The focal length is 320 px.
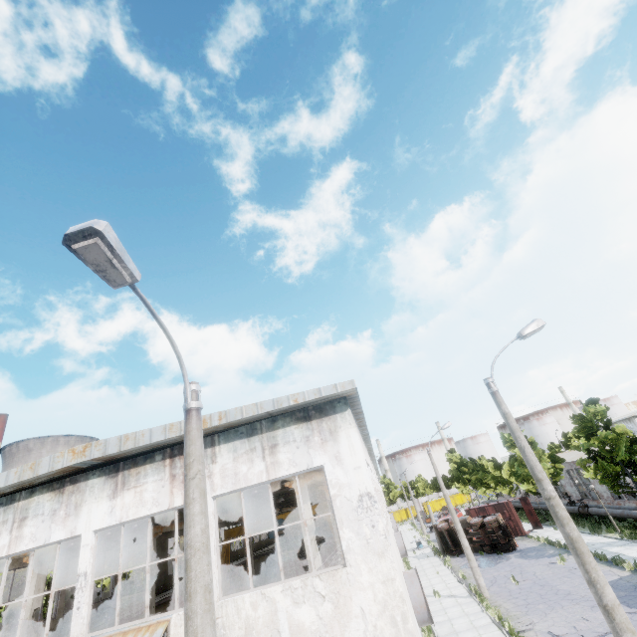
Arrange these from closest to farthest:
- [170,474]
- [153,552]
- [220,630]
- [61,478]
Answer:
[220,630] → [170,474] → [61,478] → [153,552]

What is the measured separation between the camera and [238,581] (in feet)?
117

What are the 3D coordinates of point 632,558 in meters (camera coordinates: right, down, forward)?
(19.15, 14.66, 19.42)

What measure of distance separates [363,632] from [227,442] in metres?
6.31

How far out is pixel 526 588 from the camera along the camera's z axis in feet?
63.8

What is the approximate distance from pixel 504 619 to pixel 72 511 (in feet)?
68.2

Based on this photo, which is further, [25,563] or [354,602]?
[25,563]

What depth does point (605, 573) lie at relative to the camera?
18.4 meters

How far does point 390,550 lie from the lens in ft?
28.5

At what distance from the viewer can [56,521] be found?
10680mm

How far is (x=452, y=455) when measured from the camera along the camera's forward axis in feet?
229

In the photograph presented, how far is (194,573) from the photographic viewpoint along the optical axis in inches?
150

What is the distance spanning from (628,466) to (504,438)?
14915 mm

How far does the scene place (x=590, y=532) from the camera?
26609 mm

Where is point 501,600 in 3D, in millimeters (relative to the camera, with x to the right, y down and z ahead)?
(10752, 16611, 18750)

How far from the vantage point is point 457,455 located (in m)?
69.8

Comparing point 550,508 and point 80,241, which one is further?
point 550,508

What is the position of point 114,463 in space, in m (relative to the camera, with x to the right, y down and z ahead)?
(-7.33, 5.22, 11.48)

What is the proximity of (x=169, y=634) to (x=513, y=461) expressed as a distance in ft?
124

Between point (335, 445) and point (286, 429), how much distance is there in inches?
69.5

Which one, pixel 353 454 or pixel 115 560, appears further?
pixel 115 560

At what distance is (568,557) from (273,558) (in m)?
39.4

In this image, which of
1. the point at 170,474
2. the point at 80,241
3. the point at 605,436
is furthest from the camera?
the point at 605,436
